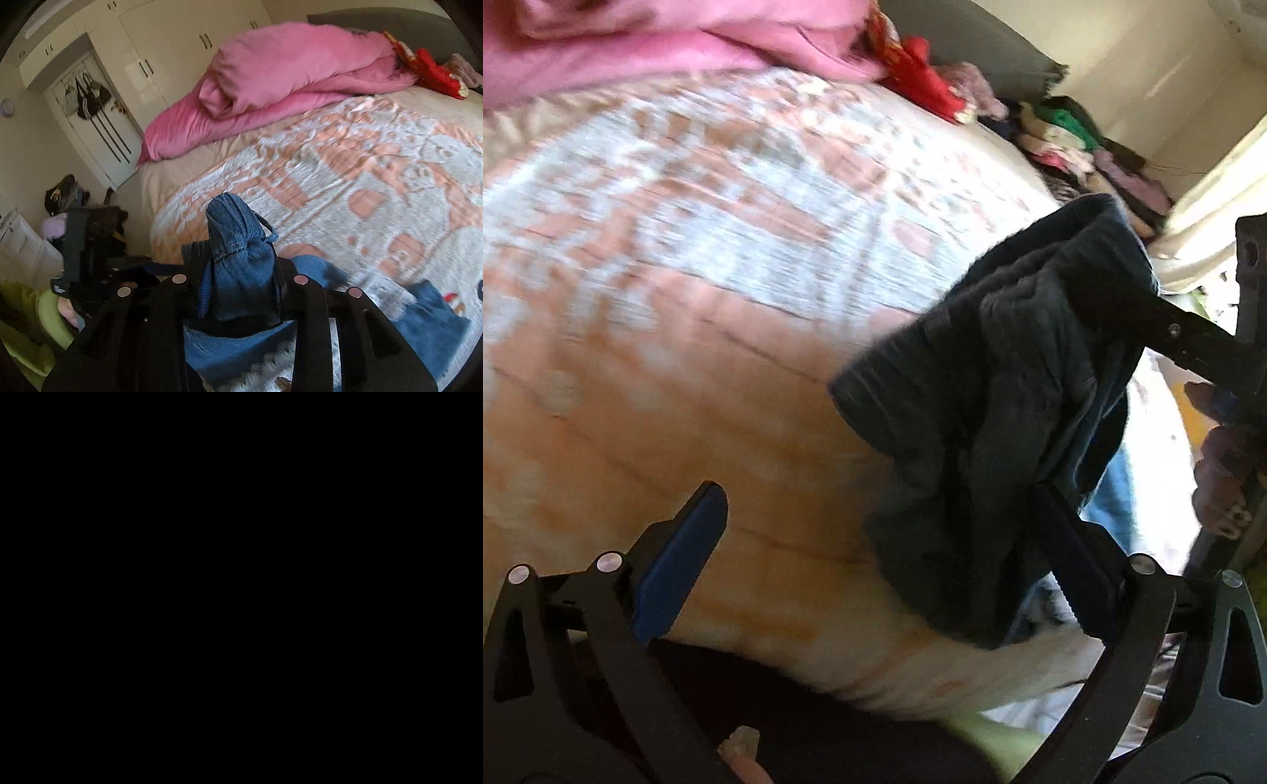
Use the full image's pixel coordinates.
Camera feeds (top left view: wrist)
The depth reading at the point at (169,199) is 43 cm.
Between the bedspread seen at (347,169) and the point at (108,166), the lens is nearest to the bedspread seen at (347,169).
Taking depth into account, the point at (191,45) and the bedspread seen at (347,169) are 226 cm apart.
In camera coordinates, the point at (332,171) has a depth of 28 cm.
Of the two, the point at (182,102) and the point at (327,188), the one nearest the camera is the point at (327,188).
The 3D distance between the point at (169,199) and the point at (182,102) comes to 35 cm.
